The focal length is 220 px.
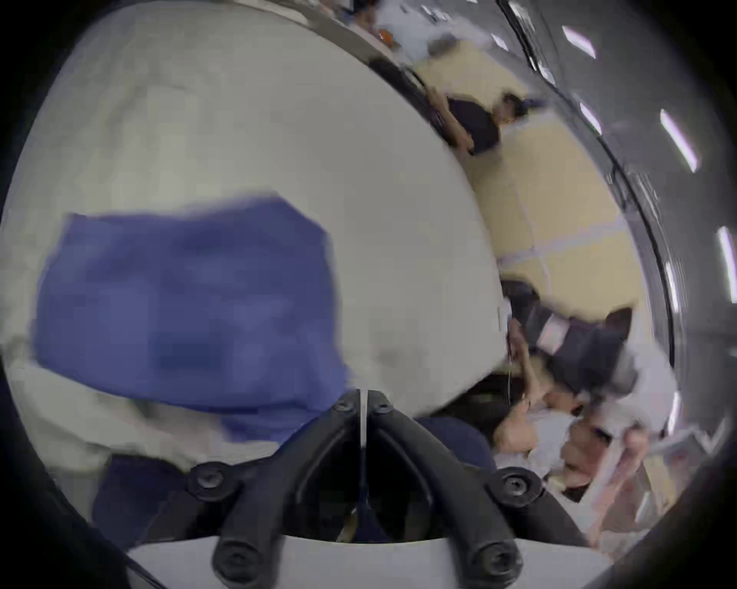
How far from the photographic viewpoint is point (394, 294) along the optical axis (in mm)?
335

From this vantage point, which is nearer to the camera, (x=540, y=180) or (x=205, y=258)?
(x=205, y=258)

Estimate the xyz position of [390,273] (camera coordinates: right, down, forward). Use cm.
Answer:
(3.4, -3.5, 33.8)

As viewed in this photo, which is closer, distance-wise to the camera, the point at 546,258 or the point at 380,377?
the point at 380,377

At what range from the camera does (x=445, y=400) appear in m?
0.39

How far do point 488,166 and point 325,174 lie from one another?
1618 mm

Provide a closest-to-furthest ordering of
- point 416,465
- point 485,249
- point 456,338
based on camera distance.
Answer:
1. point 416,465
2. point 456,338
3. point 485,249

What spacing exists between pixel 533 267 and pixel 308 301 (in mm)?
1423

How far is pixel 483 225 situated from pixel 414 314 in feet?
3.63

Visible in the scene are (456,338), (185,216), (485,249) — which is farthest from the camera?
(485,249)

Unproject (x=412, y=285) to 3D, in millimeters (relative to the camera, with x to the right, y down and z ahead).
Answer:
(76, -18, 376)

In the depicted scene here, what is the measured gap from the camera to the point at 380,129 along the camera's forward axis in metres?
0.45

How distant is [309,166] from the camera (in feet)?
0.85

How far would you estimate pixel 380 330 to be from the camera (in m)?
0.29

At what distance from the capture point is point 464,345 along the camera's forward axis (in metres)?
0.49

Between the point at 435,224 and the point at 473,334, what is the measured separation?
314 mm

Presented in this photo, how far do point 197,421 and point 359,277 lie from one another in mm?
243

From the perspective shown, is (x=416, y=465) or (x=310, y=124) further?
(x=310, y=124)

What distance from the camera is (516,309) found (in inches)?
37.61

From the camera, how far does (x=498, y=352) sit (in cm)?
74.6

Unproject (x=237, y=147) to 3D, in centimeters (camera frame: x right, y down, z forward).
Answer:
(-15.2, -17.1, 18.4)

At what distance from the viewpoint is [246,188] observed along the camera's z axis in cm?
19.1

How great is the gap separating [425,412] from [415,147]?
741 millimetres
